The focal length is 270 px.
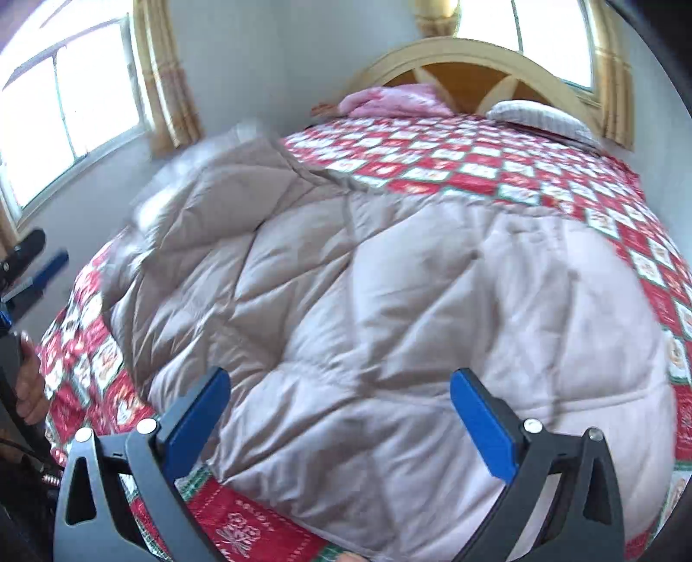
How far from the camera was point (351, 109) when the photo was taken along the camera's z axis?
1.179 meters

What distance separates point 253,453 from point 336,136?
0.968 m

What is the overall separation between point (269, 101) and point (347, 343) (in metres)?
2.124

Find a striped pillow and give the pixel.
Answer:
(536, 116)

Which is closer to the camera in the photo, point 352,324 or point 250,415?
point 250,415

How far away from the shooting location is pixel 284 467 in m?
0.106

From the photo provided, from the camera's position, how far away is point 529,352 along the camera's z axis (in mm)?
117

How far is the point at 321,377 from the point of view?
0.445 feet

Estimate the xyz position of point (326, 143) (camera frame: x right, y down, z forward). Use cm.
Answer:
(-4.2, -49.9, 76.5)

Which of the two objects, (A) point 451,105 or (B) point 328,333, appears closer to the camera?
(B) point 328,333

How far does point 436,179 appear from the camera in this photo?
1.399ft

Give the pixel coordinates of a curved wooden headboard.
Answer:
(475, 56)

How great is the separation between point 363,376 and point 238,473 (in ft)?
0.287

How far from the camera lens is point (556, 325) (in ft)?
0.404

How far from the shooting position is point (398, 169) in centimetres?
48.1

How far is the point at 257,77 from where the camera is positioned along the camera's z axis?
1365 millimetres

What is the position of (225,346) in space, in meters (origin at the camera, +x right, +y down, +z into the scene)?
(-0.075, 0.034, 0.161)

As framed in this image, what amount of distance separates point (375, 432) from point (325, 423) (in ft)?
0.077

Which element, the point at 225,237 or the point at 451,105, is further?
the point at 451,105
